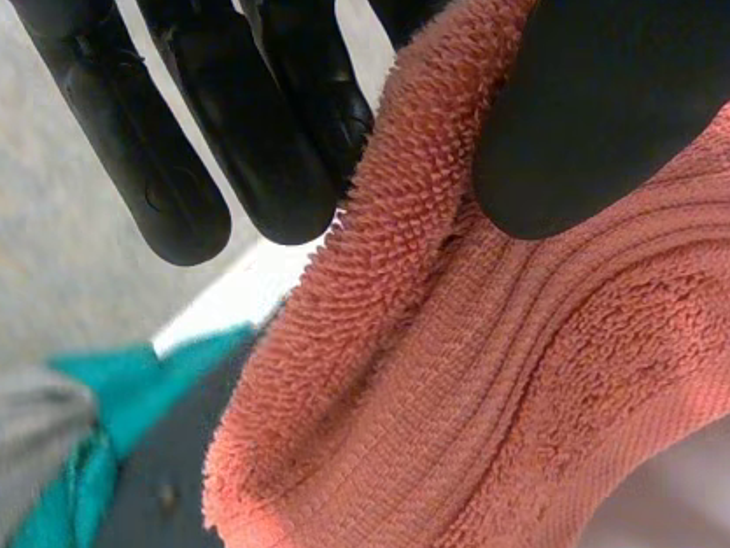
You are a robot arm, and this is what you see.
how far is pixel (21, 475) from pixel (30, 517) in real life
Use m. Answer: 0.029
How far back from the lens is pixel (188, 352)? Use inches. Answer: 21.6
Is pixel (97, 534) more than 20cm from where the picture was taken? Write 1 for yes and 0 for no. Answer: 1
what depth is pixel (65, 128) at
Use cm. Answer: 63.3
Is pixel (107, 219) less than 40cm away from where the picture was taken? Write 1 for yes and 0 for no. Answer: 0
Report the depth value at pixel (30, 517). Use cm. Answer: 41.8
